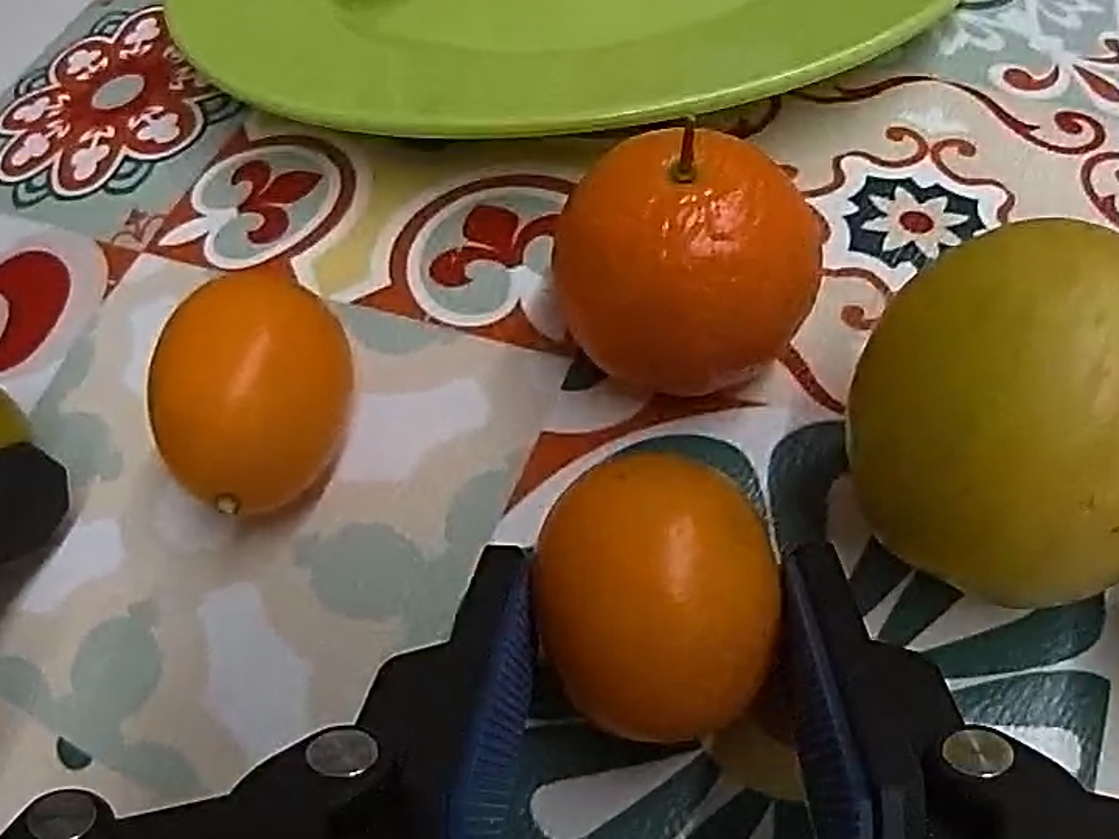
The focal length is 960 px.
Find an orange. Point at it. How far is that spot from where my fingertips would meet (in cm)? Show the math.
Where the fingertips would meet: at (664, 580), depth ≈ 12.9 cm
Orange: at (655, 581), depth ≈ 10.5 cm
Forward = object depth - fingertip depth = 10.5 - 12.9 = -2.4 cm
Right of the fingertips ≈ -0.1 cm
Down from the fingertips ≈ -0.7 cm
Straight-line distance = √(forward² + right² + down²) = √((-2.4)² + (-0.1)² + (-0.7)²) = 2.5 cm
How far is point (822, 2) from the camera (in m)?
0.193
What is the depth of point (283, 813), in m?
0.069
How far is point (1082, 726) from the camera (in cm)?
11.5
